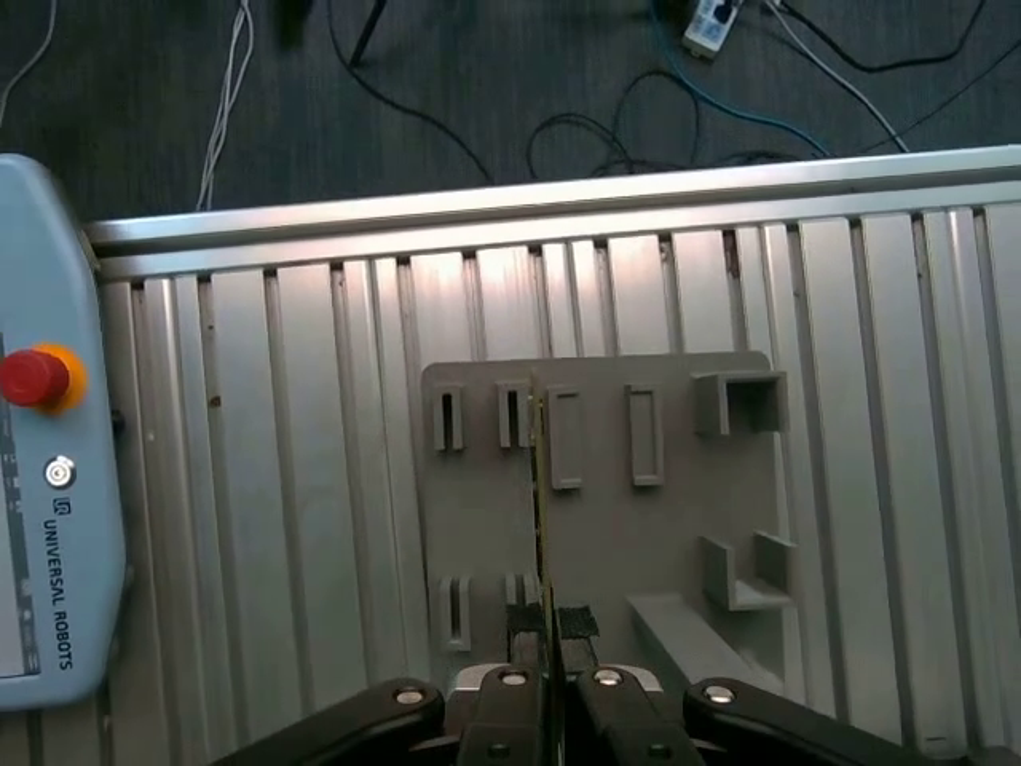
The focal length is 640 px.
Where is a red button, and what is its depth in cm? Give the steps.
Position in the image: (34, 375)
Edge pixels: (35, 351), (35, 406)
Size in pixels = 406 - 351 = 55 px
Physical size: about 2.7 cm
Distance = focal length * physical size / size in pixels = 640 * 2.7 / 55 = 31.4 cm
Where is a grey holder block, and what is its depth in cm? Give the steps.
Position in the image: (721, 415)
Edge pixels: (696, 405), (785, 399)
Size in pixels = sqrt((785 - 696)^2 + (405 - 399)^2) = 89 px
Physical size: about 4.7 cm
Distance = focal length * physical size / size in pixels = 640 * 4.7 / 89 = 33.8 cm
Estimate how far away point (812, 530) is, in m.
0.38
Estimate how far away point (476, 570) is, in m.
0.37
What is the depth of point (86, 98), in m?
1.23
